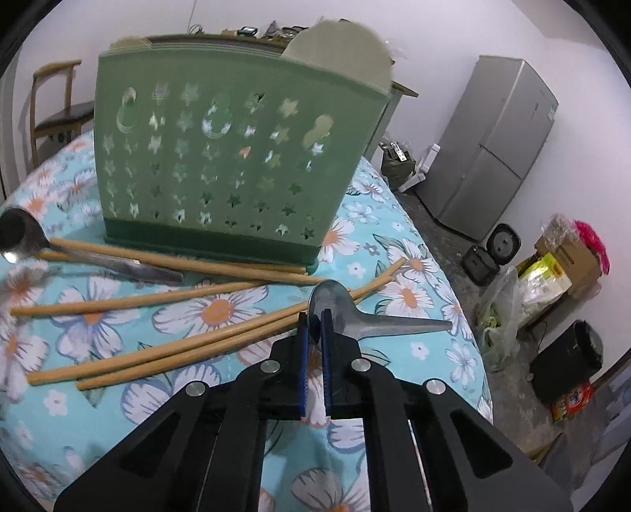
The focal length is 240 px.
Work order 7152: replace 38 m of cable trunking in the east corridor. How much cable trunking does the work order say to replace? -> 38 m
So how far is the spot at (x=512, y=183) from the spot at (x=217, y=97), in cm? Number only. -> 225.3
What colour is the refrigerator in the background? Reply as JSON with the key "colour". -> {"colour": "grey"}
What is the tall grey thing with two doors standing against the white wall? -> It is a refrigerator.
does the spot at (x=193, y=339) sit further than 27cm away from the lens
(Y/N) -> N
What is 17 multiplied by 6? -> 102
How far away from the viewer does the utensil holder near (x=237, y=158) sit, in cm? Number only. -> 12.8
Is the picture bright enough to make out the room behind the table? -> Yes, the room is well lit and the background is easy to make out.
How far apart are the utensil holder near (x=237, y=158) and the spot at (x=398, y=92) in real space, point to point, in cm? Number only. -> 78.9
